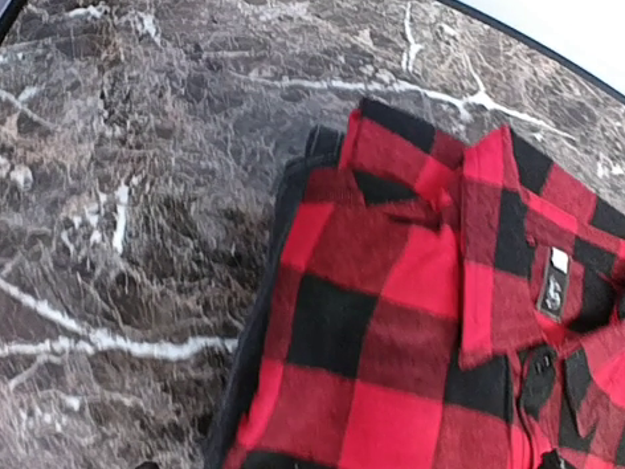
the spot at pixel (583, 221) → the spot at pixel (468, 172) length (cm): 8.9
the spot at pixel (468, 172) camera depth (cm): 19.7
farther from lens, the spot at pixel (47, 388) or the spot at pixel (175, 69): spot at pixel (175, 69)
